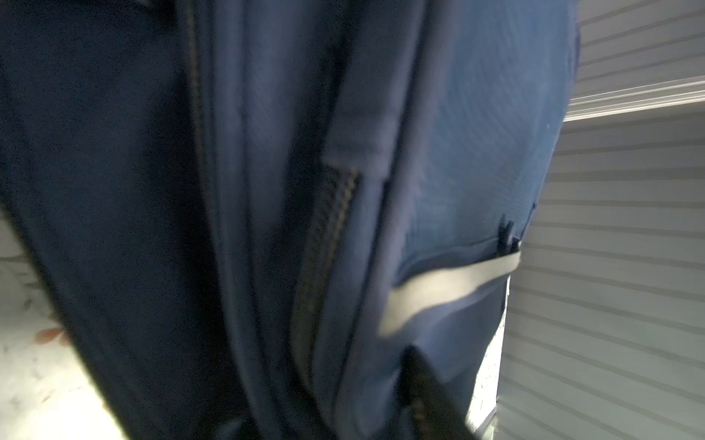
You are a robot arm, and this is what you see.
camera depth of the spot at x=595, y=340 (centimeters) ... 55.1
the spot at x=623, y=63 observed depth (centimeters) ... 50.6
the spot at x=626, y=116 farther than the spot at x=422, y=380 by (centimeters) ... 50.6
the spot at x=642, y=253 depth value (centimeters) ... 52.5
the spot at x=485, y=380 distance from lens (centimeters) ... 53.4
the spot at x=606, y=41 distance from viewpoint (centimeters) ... 46.9
